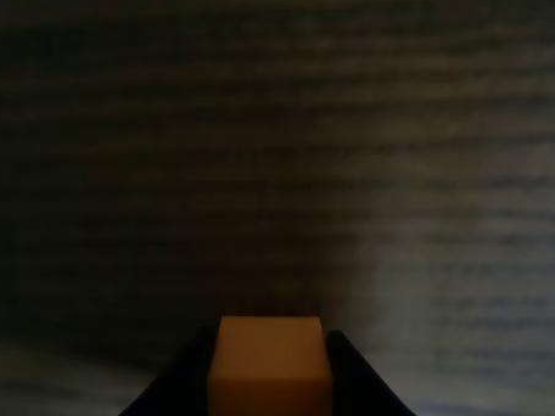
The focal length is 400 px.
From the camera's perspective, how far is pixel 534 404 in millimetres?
114

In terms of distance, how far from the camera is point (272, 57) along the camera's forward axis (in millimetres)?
92

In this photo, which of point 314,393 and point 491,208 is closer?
point 314,393

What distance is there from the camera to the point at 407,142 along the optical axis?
0.098m

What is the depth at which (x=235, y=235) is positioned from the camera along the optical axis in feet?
0.329

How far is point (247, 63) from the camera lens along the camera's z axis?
0.092m

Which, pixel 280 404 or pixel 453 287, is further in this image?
pixel 453 287

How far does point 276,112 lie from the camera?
95 mm

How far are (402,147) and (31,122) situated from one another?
0.091 meters

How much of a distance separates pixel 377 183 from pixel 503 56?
42mm

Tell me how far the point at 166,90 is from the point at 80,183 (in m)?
0.032

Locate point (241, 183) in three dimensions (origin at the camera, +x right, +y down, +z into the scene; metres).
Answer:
(-0.009, -0.006, 0.098)

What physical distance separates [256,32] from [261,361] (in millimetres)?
73

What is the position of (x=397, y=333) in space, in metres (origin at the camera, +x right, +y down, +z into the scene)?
(0.033, 0.035, 0.109)

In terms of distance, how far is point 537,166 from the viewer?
101mm

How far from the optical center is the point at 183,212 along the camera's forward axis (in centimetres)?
9.9

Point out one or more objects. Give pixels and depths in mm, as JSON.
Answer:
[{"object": "orange cube", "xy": [264, 360], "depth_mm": 82}]
